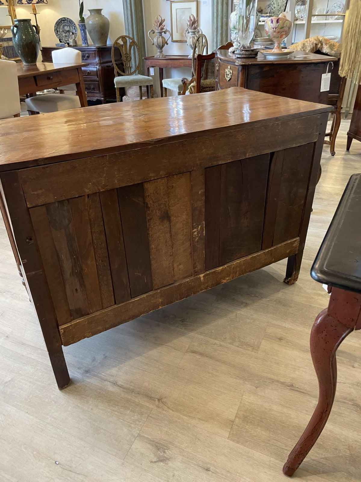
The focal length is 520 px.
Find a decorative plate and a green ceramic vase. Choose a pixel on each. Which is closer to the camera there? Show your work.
Decorative plate: pixel (276, 54), depth ≈ 402.1 cm
Green ceramic vase: pixel (25, 40), depth ≈ 487.8 cm
Depths: 402.1 < 487.8
Closer: decorative plate
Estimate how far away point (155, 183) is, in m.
2.667
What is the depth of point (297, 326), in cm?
305.0
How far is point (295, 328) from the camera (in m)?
3.040
